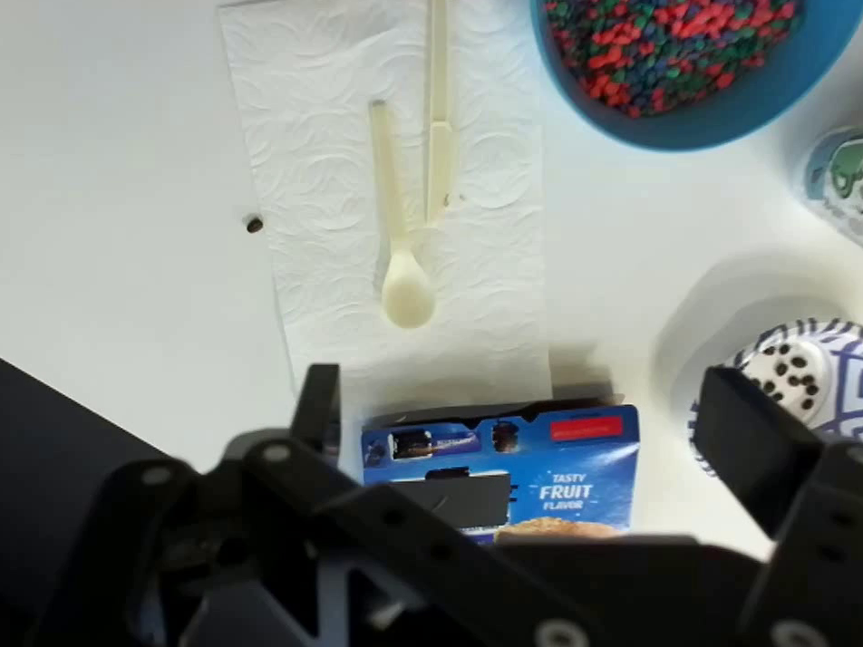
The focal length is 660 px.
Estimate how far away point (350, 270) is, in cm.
44.3
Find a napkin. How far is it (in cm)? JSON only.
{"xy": [328, 52], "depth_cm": 38.3}
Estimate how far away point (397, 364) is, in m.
0.475
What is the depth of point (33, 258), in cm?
42.0
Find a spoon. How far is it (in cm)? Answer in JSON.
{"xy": [409, 292], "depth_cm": 45.0}
